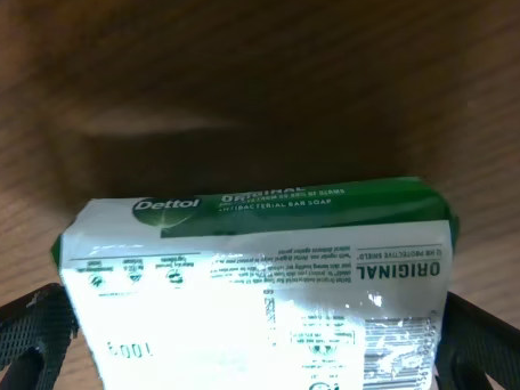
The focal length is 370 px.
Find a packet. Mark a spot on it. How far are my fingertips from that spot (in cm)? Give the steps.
Where the fingertips would meet: at (244, 319), depth: about 9.5 cm
Packet: at (267, 289), depth: about 8.1 cm
Ahead = object depth - fingertip depth = 8.1 - 9.5 = -1.4 cm
Right of the fingertips: about 0.5 cm
Down from the fingertips: about -1.2 cm
Straight-line distance = sqrt(ahead^2 + right^2 + down^2) = sqrt((-1.4)^2 + 0.5^2 + (-1.2)^2) = 1.9 cm
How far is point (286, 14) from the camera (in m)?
0.084
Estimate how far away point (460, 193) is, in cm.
10.0
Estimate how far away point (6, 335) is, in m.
0.072
